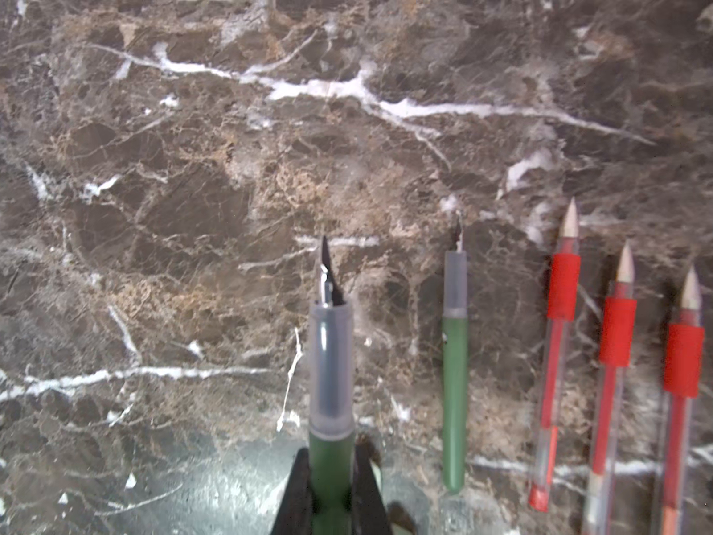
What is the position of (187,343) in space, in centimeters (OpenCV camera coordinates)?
(-10.3, 4.3, 17.3)

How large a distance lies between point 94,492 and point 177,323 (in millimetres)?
117

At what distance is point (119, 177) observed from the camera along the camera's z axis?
18.0cm

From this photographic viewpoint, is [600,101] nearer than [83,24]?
Yes

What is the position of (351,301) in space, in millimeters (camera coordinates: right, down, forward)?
(-4, 18, 167)

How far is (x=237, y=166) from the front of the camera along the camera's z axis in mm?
174

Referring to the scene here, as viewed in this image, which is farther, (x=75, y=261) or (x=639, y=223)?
(x=75, y=261)

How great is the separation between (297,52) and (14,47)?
0.209 meters

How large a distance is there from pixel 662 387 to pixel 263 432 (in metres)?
0.199

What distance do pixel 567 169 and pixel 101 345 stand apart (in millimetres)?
284

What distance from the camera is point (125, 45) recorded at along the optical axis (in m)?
0.182

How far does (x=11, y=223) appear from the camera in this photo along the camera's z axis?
185 mm

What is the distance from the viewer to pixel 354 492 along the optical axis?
73 mm

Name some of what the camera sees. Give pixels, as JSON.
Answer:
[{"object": "uncapped dark green pen", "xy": [331, 365]}]

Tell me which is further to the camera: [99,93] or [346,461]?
[99,93]

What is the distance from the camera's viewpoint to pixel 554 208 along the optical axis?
16.1cm

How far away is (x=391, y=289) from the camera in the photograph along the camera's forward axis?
0.543ft

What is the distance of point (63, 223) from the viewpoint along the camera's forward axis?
0.182m
